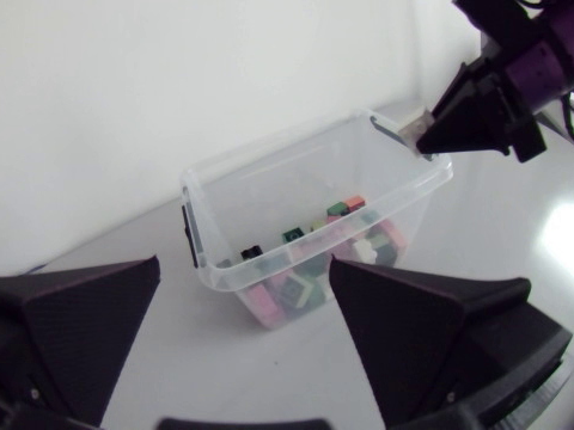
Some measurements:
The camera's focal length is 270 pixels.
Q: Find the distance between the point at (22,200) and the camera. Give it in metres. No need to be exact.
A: 0.38 metres
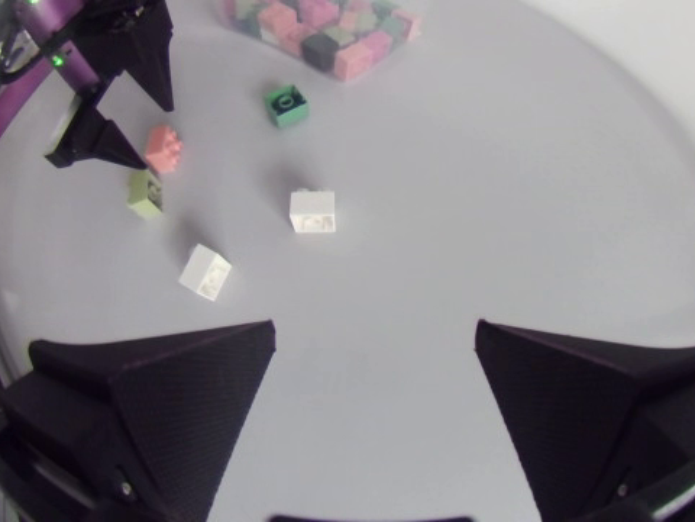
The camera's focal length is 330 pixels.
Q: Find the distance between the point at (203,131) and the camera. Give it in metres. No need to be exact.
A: 0.29 metres
